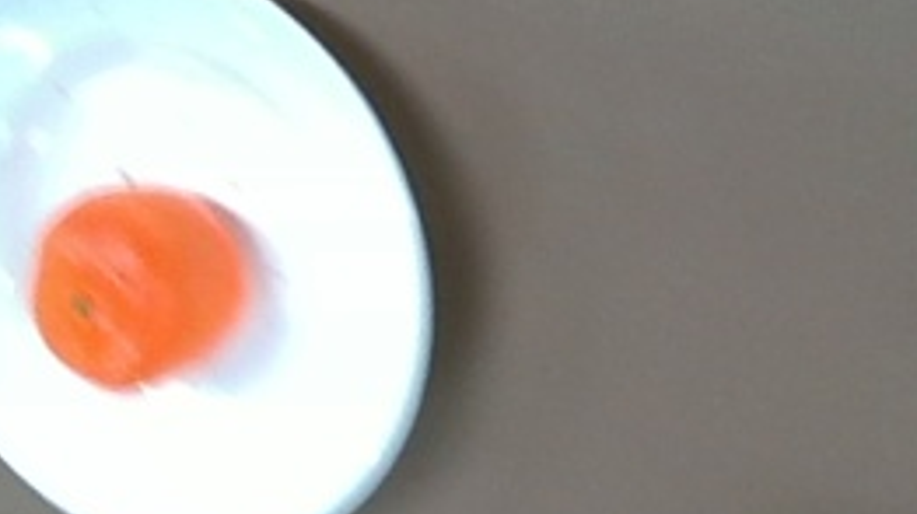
breadth of the orange	74 millimetres
measured distance the orange at (138, 267) to the plate at (106, 64)	86 millimetres
the plate at (106, 64) camera distance	488 millimetres
